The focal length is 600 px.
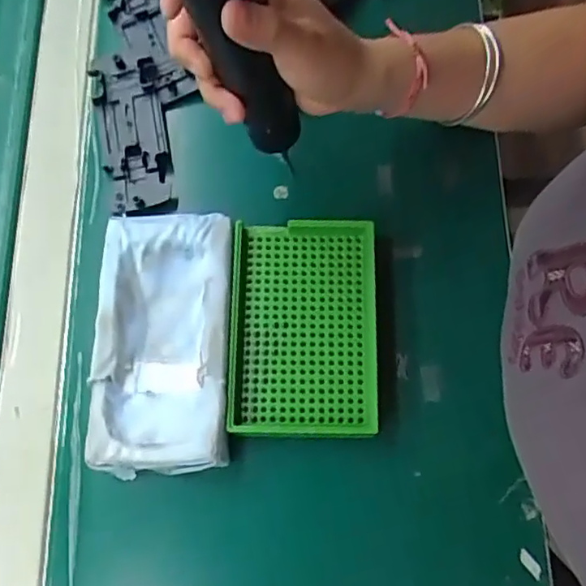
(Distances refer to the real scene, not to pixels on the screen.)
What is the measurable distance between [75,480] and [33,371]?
0.08 meters

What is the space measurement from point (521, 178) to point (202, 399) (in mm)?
452

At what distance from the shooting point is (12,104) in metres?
0.47

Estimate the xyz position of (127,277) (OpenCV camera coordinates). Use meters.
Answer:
(-0.106, -0.010, 0.387)

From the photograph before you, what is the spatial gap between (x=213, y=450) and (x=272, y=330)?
8.4cm

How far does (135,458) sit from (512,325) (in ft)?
0.73

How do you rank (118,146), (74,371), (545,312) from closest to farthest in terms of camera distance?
1. (545,312)
2. (74,371)
3. (118,146)

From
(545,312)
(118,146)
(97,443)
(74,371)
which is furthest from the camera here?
(118,146)

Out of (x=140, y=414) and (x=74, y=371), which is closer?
(x=140, y=414)

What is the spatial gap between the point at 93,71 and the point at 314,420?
297 millimetres

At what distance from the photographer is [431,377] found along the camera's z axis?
0.39 metres

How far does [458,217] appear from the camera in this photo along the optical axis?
41.3cm

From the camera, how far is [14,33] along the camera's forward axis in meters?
0.48

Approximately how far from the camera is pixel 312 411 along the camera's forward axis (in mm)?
369

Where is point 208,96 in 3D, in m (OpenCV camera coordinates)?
(-0.046, -0.107, 0.336)

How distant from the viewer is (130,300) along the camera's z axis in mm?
382

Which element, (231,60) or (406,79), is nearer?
(231,60)

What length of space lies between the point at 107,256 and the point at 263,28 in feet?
0.60

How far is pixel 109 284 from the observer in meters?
0.38

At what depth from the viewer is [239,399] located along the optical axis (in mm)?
373

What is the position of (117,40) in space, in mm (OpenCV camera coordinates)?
(-133, -190, 467)

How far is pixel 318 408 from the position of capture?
36.9 cm

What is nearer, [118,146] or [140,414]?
[140,414]
